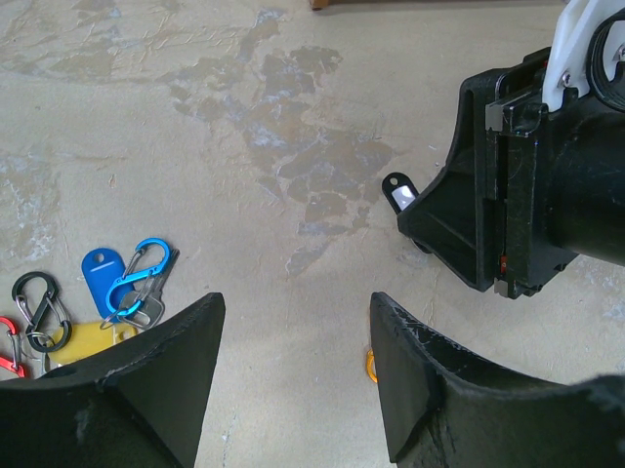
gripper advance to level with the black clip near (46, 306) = 4.0 centimetres
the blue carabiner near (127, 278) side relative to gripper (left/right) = left
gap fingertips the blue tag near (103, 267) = 15.1 centimetres
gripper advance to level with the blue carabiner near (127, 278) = 5.5 centimetres
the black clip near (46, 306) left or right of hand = left
